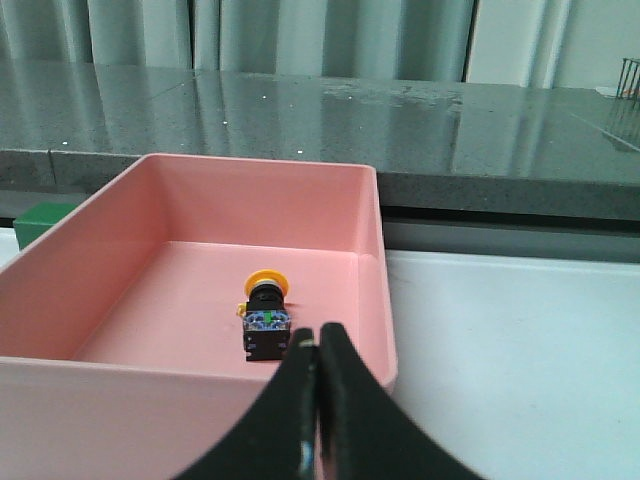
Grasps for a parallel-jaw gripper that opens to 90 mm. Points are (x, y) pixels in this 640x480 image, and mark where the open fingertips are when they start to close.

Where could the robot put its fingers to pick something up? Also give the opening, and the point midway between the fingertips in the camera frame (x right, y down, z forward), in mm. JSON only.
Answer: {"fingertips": [[233, 323], [296, 322]], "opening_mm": 52, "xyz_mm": [-43, 79, 409]}

